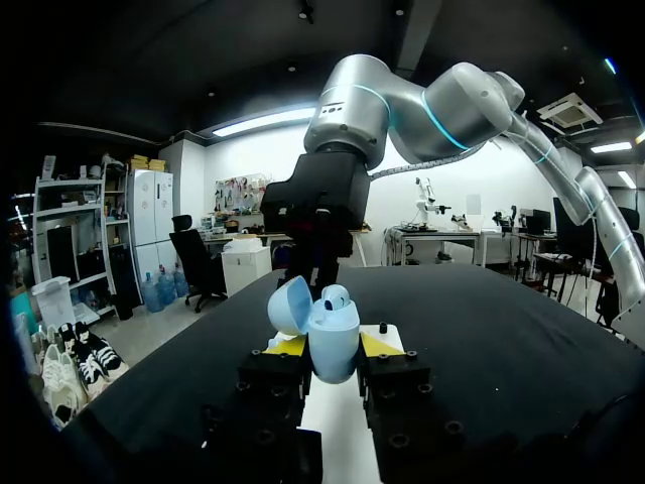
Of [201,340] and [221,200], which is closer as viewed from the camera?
[201,340]

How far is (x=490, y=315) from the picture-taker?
27.7 centimetres

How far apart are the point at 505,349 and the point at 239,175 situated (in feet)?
12.348

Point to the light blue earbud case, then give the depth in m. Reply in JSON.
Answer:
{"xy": [333, 342], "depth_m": 0.095}

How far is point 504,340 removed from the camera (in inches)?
7.98

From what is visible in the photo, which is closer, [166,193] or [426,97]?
[426,97]

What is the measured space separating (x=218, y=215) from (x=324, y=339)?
12.261 ft

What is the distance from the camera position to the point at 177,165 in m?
2.589

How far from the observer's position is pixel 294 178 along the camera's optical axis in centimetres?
20.4

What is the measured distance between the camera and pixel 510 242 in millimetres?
2739

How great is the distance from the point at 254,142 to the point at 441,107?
367.3cm

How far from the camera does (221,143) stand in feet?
10.174

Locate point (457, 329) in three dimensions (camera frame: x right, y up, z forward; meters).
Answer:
(0.172, -0.108, 0.258)

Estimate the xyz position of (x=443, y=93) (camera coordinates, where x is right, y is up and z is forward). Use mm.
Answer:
(117, 177, 162)

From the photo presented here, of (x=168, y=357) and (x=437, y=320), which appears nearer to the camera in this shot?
(x=168, y=357)

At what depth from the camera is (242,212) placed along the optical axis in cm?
312.6

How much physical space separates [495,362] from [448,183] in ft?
10.647

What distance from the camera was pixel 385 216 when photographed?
9.703ft
